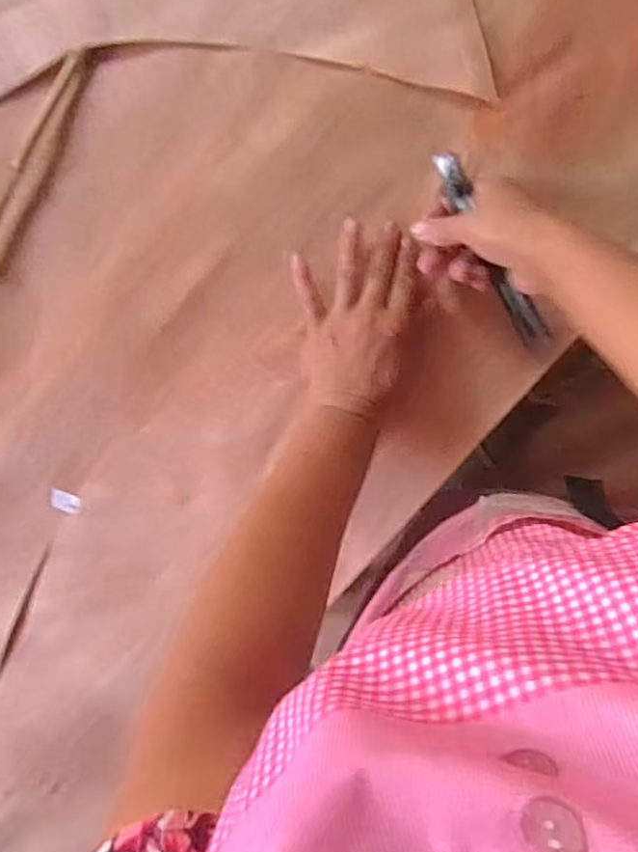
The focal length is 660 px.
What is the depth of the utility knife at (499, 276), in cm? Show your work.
Opposite edges: (436, 154), (539, 348)
Real span across the line of sight ≈ 16.0 cm
Apparent span = √((539 − 436)² + (348 − 154)²) = 220 px
Distance = focal length × real span ÷ apparent span = 660 × 16.0 ÷ 220 = 48.0 cm
